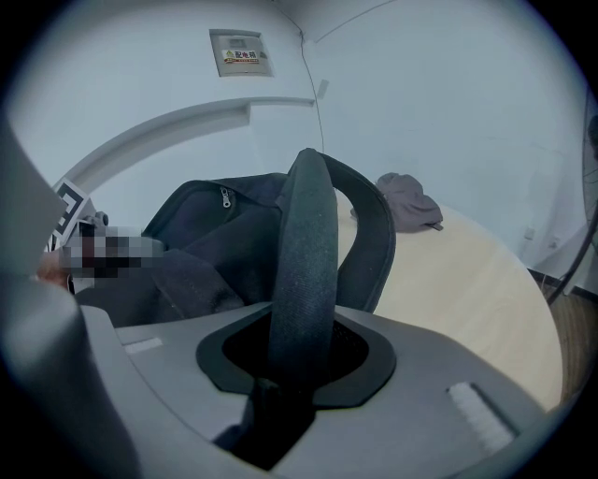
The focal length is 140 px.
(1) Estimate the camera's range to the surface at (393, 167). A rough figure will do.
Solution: That's 1001 millimeters.
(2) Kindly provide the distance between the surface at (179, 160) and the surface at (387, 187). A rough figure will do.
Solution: My estimate is 1155 millimeters.
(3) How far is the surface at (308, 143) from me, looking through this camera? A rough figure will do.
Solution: 1188 millimeters from the camera.
